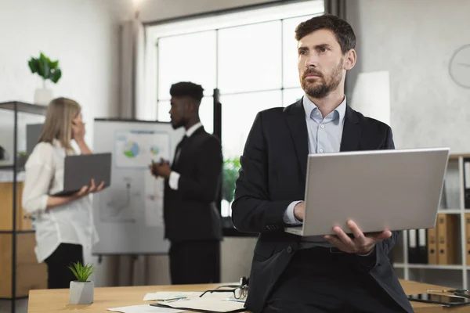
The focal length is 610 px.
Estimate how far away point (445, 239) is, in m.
4.285
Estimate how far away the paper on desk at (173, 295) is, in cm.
210.9
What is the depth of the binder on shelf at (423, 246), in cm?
432.4
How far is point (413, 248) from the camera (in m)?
4.344
